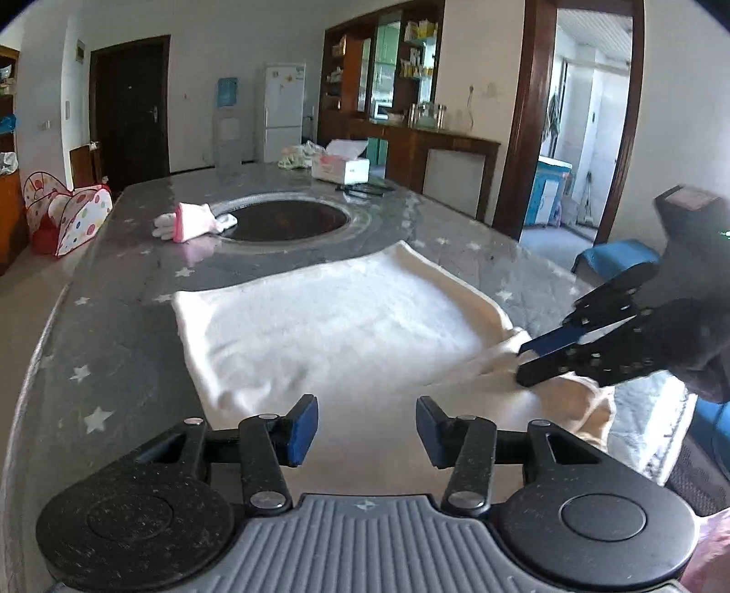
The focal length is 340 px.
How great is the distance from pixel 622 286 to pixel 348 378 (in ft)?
0.758

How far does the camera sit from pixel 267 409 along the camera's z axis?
8.22 inches

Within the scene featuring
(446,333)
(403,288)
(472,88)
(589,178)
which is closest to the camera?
(446,333)

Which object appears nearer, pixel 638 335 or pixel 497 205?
pixel 638 335

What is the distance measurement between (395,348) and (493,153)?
2.283m

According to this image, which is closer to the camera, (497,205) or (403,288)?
(403,288)

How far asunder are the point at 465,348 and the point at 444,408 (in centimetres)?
7.7

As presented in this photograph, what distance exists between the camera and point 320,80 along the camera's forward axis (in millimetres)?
3675

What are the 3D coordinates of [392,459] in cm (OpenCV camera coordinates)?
(1.4, 8.1, 18.6)

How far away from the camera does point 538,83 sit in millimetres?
1639

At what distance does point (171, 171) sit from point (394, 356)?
14.830 feet

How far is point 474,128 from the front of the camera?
212.0 cm

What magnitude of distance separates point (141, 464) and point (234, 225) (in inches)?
19.87

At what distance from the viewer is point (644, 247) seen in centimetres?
116.9

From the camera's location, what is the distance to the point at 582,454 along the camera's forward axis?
0.070 meters

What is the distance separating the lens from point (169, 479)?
0.058 metres

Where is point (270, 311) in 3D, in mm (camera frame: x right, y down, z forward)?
(-88, -9, 300)

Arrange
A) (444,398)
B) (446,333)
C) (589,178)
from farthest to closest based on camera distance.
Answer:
(589,178), (446,333), (444,398)

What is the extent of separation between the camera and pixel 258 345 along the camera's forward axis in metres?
0.261

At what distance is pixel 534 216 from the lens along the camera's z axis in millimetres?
2783

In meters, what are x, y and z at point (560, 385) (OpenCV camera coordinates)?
(0.147, 0.049, 0.227)

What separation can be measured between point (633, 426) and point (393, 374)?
22.0 cm

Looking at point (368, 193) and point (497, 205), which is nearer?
point (368, 193)
